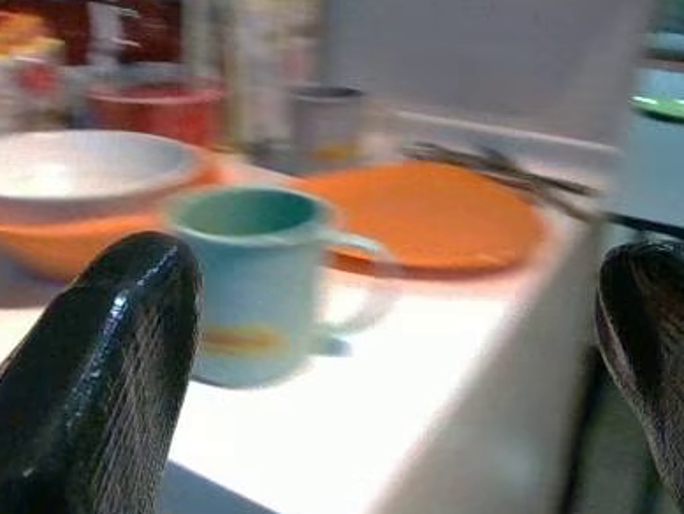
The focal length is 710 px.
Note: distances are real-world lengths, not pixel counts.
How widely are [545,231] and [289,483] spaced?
336 millimetres

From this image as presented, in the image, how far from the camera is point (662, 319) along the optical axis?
85 mm

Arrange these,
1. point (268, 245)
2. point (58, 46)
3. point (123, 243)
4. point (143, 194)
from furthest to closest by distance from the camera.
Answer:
point (58, 46), point (143, 194), point (268, 245), point (123, 243)

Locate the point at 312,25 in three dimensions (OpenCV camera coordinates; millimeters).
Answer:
(-33, -257, 782)

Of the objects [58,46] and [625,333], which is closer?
[625,333]

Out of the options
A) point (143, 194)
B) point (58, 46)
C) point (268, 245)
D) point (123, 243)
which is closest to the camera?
point (123, 243)

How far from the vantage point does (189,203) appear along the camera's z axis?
37.6cm

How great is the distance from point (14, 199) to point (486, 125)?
0.52 m

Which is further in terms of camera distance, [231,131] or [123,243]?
[231,131]

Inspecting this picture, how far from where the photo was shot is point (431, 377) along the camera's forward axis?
0.38 metres

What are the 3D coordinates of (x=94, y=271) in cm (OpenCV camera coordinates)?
(-2.9, 0.2, 8.4)

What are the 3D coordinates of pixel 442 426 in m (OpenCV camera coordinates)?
(0.049, 0.082, 0.351)

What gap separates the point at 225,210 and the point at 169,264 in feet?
1.01

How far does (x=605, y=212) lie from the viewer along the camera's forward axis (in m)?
0.65

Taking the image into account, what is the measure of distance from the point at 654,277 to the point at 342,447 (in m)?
0.25

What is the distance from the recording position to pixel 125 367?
72 millimetres

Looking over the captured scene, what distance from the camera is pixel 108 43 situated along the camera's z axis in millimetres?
660

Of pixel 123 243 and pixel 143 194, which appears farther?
pixel 143 194

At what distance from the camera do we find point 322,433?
0.33m

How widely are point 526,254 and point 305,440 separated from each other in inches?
9.90

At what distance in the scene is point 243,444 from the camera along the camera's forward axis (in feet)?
1.04

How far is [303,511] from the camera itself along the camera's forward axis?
28.3cm

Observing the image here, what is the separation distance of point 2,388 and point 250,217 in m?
0.33
